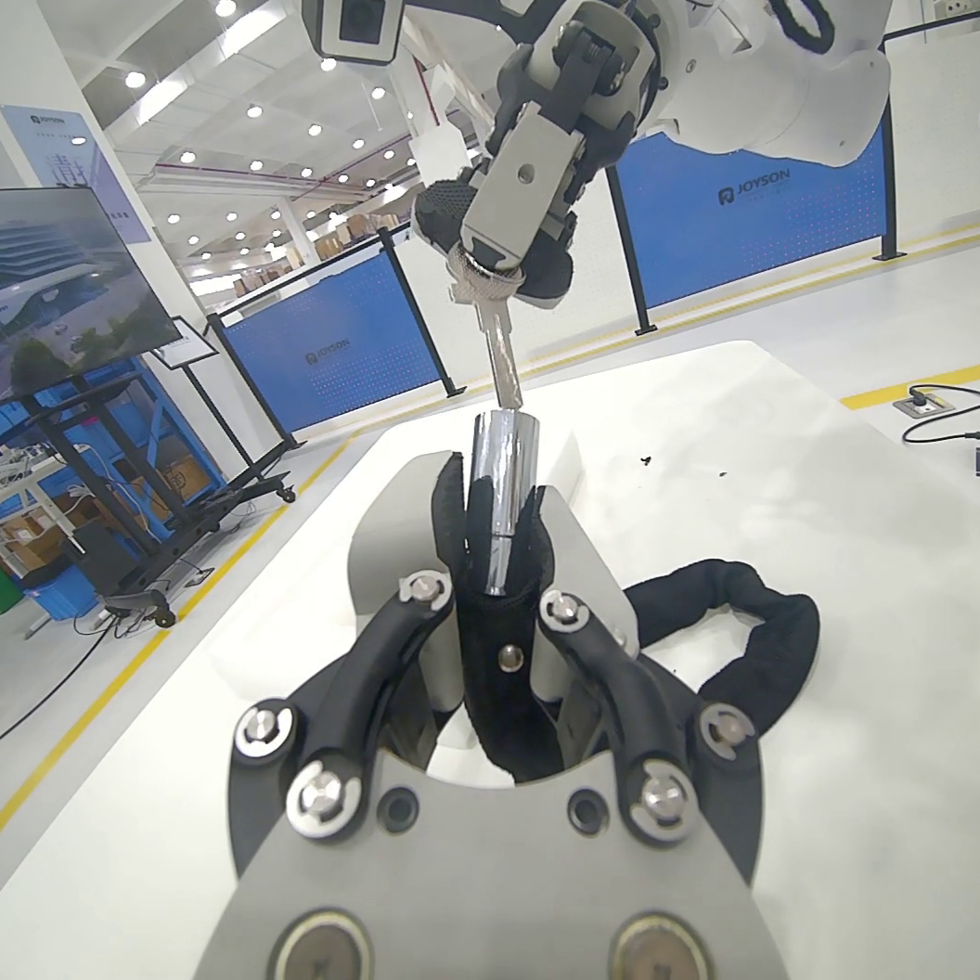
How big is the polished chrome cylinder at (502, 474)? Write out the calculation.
Real span ≈ 5.1 cm
Opposite edges: (493, 595), (508, 409)
Span in pixels = √((508 − 493)² + (595 − 409)²) = 187 px
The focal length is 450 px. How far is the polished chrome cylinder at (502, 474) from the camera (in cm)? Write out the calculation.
Distance from the camera = focal length × real span / span in pixels = 450 × 5.1 / 187 = 12.3 cm
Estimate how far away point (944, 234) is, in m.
2.50
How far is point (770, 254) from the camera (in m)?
2.62
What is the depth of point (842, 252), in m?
2.62
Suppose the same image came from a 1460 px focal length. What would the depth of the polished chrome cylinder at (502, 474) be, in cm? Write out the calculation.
Distance from the camera = focal length × real span / span in pixels = 1460 × 5.1 / 187 = 39.8 cm
